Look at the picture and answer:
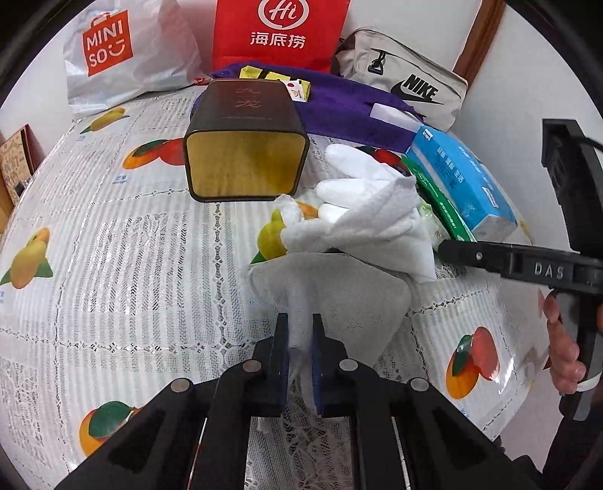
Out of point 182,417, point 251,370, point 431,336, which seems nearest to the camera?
point 182,417

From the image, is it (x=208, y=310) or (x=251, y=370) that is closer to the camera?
(x=251, y=370)

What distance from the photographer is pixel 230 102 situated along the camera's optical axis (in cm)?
13.2

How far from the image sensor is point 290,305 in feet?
0.383

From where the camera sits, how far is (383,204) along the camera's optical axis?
0.396ft

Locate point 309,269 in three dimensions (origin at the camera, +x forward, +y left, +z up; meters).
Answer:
(0.127, -0.006, -0.004)

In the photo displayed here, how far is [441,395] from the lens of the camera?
5.6cm

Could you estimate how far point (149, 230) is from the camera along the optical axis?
0.456 feet

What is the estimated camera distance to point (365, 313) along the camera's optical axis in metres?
0.133

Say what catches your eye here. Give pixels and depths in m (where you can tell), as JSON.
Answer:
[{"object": "red bag", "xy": [279, 29]}, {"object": "thin white cloth", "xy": [339, 297], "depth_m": 0.131}, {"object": "white glove", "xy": [361, 210], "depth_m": 0.122}, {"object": "beige waist bag", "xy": [403, 75], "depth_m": 0.326}, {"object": "white shopping bag", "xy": [112, 49]}]

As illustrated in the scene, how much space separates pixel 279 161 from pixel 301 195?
4.5 cm

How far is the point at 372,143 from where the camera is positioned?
25.9 centimetres

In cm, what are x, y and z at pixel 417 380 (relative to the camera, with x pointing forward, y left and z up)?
(6.4, -4.1, -4.1)

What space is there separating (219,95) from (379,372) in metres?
0.227

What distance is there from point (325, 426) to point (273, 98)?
0.223m

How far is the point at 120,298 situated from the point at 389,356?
0.171 m

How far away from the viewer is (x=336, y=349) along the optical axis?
0.088 m
